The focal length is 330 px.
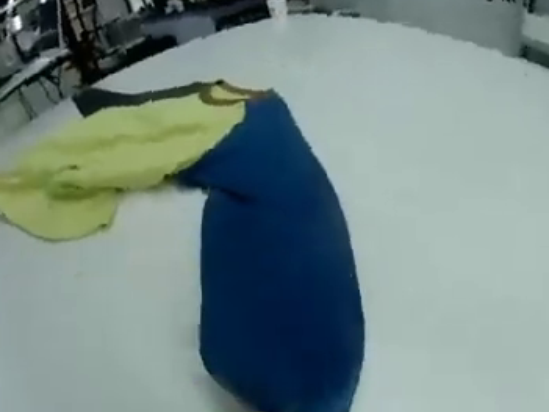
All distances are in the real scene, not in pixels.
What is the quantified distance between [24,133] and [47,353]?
708 millimetres

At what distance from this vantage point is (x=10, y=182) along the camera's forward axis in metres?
0.369

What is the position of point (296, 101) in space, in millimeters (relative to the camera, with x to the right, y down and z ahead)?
(30, -148, 450)

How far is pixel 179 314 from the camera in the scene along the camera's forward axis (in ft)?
0.691

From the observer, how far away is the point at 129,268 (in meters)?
0.248

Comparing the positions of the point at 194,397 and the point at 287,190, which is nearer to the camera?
the point at 194,397

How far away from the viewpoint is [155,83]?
0.641m

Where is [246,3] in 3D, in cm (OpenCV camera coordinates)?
(-20.5, -158.4, 222.5)

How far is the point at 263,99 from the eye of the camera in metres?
0.445

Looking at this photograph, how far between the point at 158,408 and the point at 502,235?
288 mm

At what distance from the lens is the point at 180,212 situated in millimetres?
294

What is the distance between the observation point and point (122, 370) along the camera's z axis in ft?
0.592

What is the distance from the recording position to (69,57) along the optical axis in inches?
31.23

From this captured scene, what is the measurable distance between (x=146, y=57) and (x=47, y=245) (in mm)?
2909

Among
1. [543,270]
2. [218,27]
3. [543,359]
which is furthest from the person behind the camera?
[218,27]

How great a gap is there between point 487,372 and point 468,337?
27 millimetres

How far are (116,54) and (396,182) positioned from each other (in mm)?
4854

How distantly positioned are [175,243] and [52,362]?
5.53 inches

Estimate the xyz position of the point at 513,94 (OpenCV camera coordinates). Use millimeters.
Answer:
(428, -225, 466)

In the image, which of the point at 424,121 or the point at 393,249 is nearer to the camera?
the point at 393,249

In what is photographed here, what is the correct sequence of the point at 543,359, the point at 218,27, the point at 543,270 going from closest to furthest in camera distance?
the point at 543,359 < the point at 543,270 < the point at 218,27

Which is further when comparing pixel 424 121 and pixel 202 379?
pixel 424 121

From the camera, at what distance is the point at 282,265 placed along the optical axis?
8.46 inches
